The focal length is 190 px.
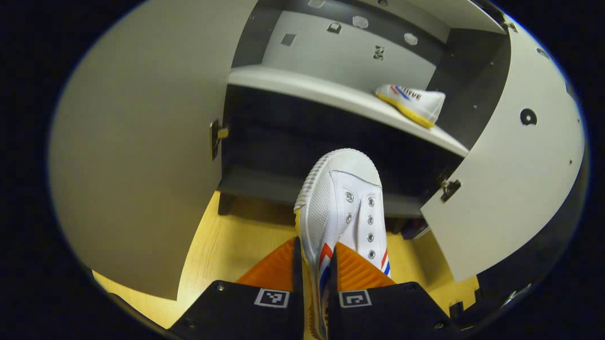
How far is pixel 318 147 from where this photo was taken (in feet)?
1.57

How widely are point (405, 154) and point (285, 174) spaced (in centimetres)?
35.3

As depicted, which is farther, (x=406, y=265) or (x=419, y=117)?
(x=406, y=265)

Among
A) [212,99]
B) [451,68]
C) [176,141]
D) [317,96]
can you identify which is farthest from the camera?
[451,68]

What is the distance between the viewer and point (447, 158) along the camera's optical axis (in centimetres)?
31.0

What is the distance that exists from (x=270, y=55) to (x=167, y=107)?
0.41 meters

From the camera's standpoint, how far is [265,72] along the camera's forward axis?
260 millimetres

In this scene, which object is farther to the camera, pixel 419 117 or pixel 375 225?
pixel 419 117

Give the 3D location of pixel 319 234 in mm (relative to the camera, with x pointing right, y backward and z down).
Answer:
(12, -131, 56)

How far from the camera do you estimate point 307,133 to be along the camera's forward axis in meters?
0.52

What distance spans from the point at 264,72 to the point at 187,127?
180 millimetres

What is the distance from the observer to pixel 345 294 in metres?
0.06

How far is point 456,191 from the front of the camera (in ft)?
0.86

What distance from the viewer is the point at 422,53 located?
335mm

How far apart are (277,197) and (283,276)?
0.21m

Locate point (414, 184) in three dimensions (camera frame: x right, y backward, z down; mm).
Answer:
(290, -407, 44)

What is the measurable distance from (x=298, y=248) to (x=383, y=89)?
37.5 cm

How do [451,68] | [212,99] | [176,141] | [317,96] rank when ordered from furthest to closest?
[451,68] > [317,96] > [212,99] > [176,141]

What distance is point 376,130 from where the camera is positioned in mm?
508

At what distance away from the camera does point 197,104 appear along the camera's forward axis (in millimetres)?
147

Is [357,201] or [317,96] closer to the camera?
[357,201]

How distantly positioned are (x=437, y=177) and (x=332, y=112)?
0.34 meters

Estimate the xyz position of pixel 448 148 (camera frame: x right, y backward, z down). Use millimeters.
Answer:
(259, -245, -43)
